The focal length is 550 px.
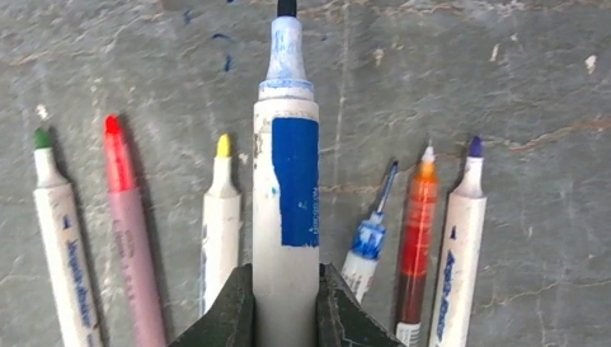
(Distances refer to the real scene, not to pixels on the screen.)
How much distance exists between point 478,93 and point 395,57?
0.102 ft

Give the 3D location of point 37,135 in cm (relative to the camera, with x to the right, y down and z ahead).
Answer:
(-9.4, -1.3, 19.1)

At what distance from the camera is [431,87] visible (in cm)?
19.2

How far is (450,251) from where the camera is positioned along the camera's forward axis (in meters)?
0.19

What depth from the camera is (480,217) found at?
188 mm

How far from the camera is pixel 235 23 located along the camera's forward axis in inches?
7.44

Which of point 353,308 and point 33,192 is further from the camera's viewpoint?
point 33,192

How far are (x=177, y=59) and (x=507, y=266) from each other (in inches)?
5.47

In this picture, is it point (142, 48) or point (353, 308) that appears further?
point (142, 48)

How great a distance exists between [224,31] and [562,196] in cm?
13.2

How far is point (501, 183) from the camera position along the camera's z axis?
196 millimetres

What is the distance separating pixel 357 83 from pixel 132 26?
0.259 feet

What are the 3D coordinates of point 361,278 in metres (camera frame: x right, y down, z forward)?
(0.020, 0.037, 0.192)

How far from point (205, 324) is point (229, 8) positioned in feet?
0.40

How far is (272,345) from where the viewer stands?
0.11 m

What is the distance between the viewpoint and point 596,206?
197 millimetres

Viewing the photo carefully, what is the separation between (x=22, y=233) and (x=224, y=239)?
76 mm

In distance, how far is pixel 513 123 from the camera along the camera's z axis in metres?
0.19

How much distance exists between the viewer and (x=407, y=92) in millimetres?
192

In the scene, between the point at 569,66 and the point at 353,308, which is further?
the point at 569,66

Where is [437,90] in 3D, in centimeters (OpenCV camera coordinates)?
(4.5, -2.8, 19.2)
